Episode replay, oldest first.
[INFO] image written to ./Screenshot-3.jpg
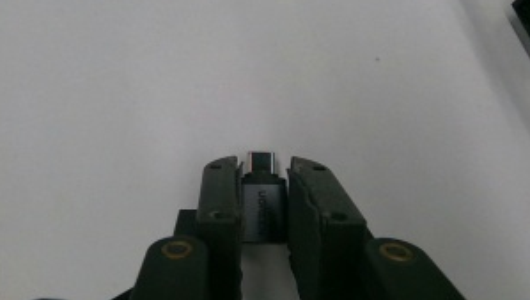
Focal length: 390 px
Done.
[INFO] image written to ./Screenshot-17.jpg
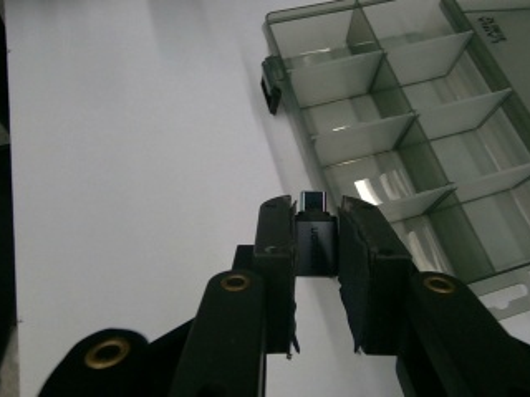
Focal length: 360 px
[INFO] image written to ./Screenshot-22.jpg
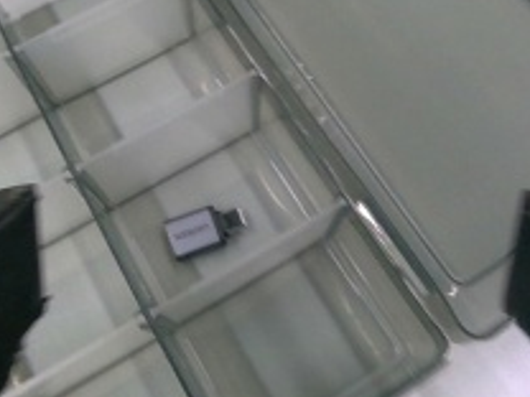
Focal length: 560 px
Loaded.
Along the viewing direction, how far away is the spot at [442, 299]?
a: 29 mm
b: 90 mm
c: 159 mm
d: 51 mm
c
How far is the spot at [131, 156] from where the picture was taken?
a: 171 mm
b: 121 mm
a
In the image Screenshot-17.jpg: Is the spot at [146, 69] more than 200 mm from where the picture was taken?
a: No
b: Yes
b
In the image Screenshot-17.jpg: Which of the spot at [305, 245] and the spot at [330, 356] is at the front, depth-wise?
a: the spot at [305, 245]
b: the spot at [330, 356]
a
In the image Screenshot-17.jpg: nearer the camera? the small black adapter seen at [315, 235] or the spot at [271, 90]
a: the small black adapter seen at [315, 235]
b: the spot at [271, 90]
a
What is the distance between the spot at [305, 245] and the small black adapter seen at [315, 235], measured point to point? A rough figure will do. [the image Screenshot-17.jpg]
4 mm.
